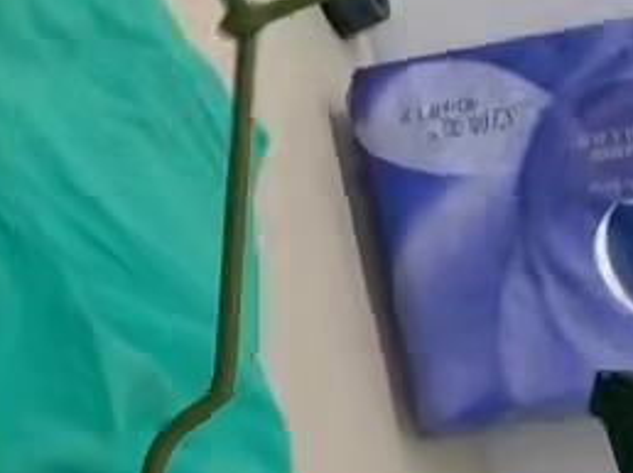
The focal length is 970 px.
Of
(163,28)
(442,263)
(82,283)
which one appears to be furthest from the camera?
(442,263)

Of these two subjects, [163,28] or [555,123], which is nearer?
[163,28]

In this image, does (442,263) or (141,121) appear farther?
(442,263)

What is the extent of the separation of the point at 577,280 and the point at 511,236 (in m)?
0.048

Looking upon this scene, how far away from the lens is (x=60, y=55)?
0.361 m

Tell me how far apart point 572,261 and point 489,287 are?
5.5cm

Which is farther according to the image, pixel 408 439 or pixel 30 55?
pixel 408 439

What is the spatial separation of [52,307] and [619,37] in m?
0.504

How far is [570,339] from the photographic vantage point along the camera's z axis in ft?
2.032

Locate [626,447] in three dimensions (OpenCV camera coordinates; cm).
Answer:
(3.1, 2.1, 10.2)

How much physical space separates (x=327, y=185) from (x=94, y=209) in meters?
0.311

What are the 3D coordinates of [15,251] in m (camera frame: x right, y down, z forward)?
(-0.090, 0.004, 0.282)

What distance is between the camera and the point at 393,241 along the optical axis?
63.5cm

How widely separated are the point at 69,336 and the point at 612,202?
0.446 m

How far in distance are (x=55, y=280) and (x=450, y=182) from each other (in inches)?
15.45

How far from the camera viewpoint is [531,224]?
2.107 feet

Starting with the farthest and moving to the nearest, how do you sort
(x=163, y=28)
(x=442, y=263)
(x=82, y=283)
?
1. (x=442, y=263)
2. (x=163, y=28)
3. (x=82, y=283)

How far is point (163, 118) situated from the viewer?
43.2cm

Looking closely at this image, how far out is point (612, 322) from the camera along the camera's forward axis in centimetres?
62.5

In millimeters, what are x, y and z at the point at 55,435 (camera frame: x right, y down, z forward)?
(-73, 55, 261)

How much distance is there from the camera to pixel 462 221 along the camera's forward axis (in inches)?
25.20

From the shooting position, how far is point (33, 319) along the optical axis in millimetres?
278

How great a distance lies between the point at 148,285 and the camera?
362 millimetres
